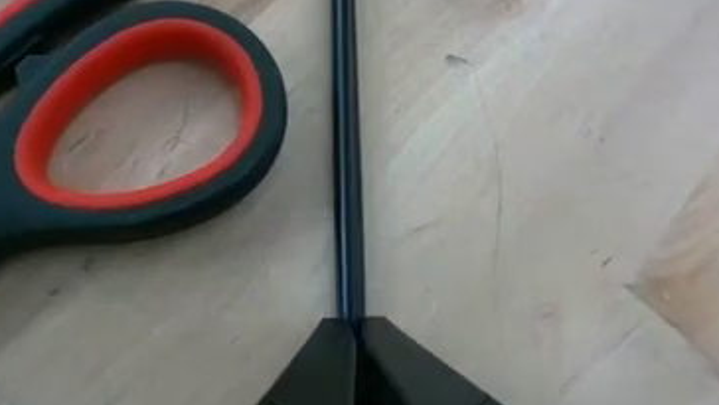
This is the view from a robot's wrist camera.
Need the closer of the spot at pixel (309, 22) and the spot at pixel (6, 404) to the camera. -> the spot at pixel (6, 404)
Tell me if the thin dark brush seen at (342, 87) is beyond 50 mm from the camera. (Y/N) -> Y
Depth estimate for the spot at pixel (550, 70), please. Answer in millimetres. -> ~127 mm
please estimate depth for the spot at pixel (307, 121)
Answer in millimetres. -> ~116 mm
